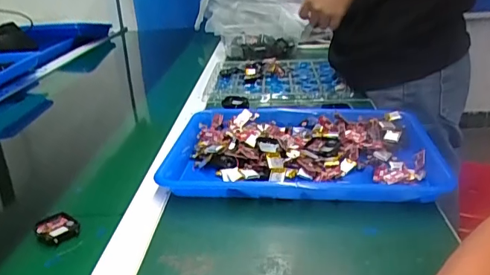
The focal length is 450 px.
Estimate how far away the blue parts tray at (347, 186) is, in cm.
60.4
